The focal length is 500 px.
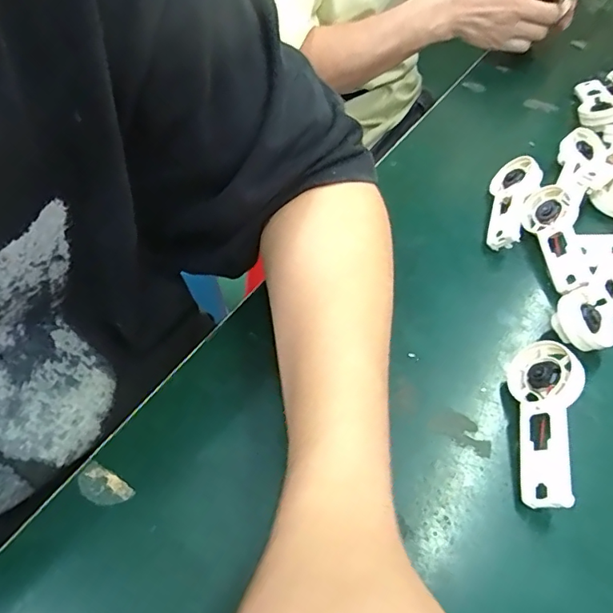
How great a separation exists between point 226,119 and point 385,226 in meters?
0.107

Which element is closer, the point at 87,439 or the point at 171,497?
the point at 171,497

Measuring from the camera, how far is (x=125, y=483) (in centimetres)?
26.4

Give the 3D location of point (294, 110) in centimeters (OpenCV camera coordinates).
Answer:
(-0.7, -10.9, 28.1)

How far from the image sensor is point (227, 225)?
11.77 inches

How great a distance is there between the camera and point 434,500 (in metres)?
0.260

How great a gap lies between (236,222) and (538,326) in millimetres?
210

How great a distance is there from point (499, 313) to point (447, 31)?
388 mm

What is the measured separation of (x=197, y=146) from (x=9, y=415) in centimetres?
18.9

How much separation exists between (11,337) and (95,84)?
170 mm

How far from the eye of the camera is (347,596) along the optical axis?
140mm

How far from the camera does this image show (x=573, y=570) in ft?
0.789

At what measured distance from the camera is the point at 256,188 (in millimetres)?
276

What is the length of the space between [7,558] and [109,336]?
0.154 metres

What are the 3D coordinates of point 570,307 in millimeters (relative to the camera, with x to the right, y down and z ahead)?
(165, 1, 313)

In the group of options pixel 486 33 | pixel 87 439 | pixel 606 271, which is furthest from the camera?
pixel 486 33

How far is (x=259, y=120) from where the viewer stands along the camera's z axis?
25.8 cm

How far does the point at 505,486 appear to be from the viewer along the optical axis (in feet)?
0.878

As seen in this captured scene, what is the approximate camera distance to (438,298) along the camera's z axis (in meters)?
0.359

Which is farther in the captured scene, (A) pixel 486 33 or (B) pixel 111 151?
(A) pixel 486 33

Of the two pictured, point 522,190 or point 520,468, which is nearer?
point 520,468

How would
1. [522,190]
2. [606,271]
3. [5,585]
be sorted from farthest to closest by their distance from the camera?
[522,190]
[606,271]
[5,585]

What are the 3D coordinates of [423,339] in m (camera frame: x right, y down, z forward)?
(0.077, 0.022, 0.330)
